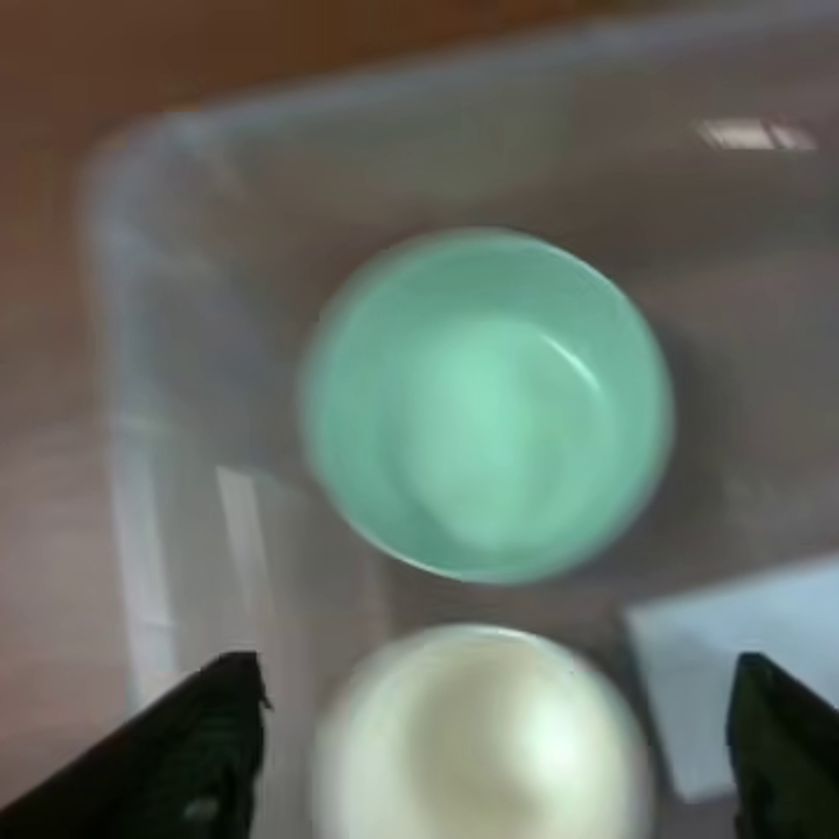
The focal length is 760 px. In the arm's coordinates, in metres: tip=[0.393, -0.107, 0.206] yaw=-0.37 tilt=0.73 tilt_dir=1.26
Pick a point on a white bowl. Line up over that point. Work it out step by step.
White bowl: pixel (481, 744)
Going straight down, the gripper lands at: (520, 661)
Offset right in the picture ≈ -0.011 m
Offset up in the picture ≈ -0.021 m
Picture right, in the arm's axes = (cos(yaw), sin(yaw)) = (cos(-0.37), sin(-0.37)) = (0.932, -0.362)
Picture up, in the arm's axes = (-sin(yaw), cos(yaw)) = (0.362, 0.932)
Move = offset right × picture right + offset up × picture up = -0.011 × (0.932, -0.362) + (-0.021) × (0.362, 0.932) = (-0.018, -0.016) m
Target = tip + move = (0.393, -0.107) + (-0.018, -0.016) = (0.375, -0.123) m
Length of the move = √((-0.018)² + (-0.016)²) = 0.024 m
Already lined up (within 0.02 m)? 0.024 ≥ 0.02, so no
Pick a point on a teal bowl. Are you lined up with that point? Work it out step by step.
Teal bowl: pixel (490, 418)
Going straight down, the gripper lands at: (520, 661)
Offset right in the picture ≈ -0.014 m
Offset up in the picture ≈ 0.090 m
Picture right, in the arm's axes = (cos(yaw), sin(yaw)) = (cos(-0.37), sin(-0.37)) = (0.932, -0.362)
Picture up, in the arm's axes = (-sin(yaw), cos(yaw)) = (0.362, 0.932)
Move = offset right × picture right + offset up × picture up = -0.014 × (0.932, -0.362) + 0.090 × (0.362, 0.932) = (0.020, 0.089) m
Target = tip + move = (0.393, -0.107) + (0.020, 0.089) = (0.413, -0.018) m
Length of the move = √(0.020² + 0.089²) = 0.091 m
Lined up (within 0.02 m)? 0.091 ≥ 0.02, so no
